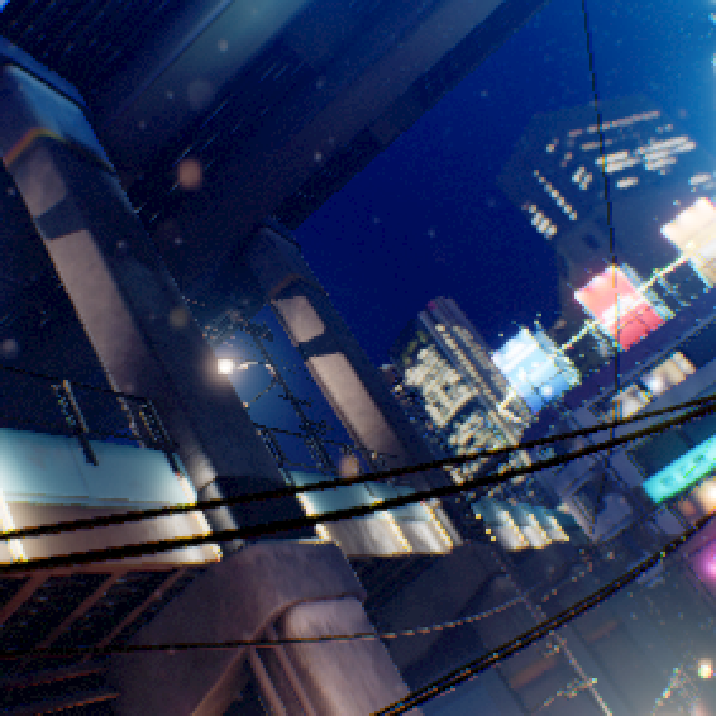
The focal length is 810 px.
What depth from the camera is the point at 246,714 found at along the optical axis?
632 inches

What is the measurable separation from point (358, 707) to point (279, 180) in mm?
21737

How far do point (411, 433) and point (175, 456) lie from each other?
15.9 metres

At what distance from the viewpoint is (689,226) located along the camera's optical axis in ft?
154

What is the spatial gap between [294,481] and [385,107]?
1708cm

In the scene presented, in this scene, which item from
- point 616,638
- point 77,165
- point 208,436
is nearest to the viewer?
point 208,436

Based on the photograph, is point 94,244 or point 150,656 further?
point 94,244

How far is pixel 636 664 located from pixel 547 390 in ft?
50.8

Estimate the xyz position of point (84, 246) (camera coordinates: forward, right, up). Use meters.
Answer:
(19.11, -6.75, 2.72)

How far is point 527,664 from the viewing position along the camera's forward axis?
26.6 meters

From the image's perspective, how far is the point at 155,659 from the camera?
50.7 feet

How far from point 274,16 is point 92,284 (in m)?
11.6

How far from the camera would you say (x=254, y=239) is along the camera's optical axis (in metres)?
34.1

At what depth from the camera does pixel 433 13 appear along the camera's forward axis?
28936mm

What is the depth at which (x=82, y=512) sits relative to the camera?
13000mm

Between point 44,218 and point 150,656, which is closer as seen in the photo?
point 150,656

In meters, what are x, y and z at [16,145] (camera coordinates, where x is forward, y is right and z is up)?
(20.70, -9.21, 5.68)

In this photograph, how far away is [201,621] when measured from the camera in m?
15.2

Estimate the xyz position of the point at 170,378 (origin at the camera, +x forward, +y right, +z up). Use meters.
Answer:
(17.46, -4.20, -0.44)

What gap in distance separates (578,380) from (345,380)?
67.6 feet

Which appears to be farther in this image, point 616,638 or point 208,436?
point 616,638

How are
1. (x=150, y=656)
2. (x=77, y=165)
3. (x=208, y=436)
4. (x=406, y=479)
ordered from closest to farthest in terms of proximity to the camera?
(x=150, y=656)
(x=208, y=436)
(x=77, y=165)
(x=406, y=479)

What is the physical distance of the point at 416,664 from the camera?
95.0 ft
